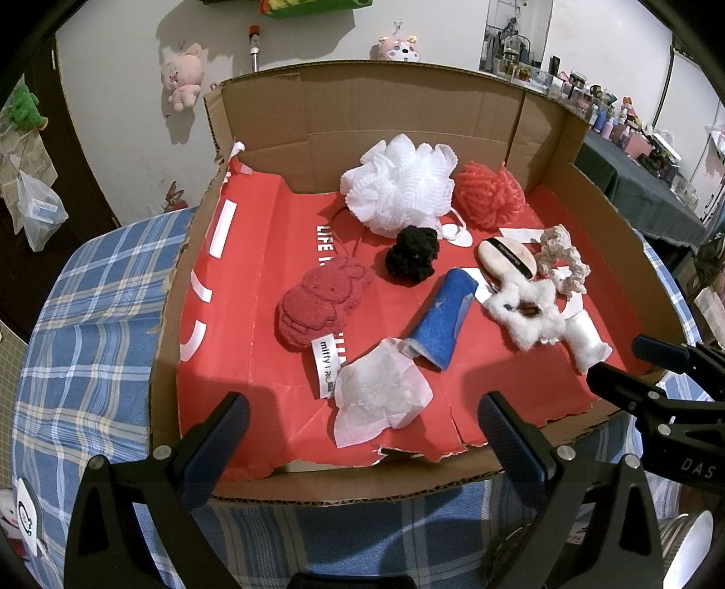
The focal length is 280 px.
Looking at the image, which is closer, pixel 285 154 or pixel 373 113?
pixel 373 113

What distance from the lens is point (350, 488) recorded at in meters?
0.108

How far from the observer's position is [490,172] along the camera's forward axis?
8.57 inches

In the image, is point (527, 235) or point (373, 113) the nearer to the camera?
point (373, 113)

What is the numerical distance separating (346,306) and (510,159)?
255 mm

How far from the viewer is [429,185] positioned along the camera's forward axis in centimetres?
19.1

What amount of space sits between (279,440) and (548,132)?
380 millimetres

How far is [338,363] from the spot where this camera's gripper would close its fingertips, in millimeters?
29

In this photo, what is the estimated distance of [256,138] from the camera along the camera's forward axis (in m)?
0.202

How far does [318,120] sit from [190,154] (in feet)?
3.566

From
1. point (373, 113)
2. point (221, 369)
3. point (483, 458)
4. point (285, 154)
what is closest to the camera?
point (483, 458)

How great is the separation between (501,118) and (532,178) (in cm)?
9.7

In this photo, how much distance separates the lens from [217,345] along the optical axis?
150mm

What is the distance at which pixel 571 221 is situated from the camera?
0.774 feet

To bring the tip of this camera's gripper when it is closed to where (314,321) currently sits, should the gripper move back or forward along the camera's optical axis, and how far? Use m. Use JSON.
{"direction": "forward", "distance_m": 0.025}

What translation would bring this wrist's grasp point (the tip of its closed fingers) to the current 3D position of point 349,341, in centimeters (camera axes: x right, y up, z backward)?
(-0.9, 1.7, -4.9)

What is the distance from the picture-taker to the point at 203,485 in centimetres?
6.3

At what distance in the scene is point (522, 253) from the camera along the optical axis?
0.701 feet

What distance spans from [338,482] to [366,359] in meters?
0.066

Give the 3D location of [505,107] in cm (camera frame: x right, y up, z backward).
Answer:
(14.1, 20.6, -19.1)

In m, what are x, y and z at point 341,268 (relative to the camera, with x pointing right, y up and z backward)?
(-0.014, 0.030, -0.176)

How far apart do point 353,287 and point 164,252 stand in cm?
21.1

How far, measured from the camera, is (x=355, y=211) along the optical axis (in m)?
0.199

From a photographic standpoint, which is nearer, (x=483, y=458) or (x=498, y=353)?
(x=483, y=458)

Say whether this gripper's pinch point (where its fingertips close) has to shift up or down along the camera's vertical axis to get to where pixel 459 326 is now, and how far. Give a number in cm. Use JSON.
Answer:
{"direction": "up", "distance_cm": 2.7}

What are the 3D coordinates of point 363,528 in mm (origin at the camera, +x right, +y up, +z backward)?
(0, -114, -116)

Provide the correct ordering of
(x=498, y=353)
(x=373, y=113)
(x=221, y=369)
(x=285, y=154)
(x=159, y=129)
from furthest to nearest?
(x=159, y=129)
(x=285, y=154)
(x=373, y=113)
(x=498, y=353)
(x=221, y=369)
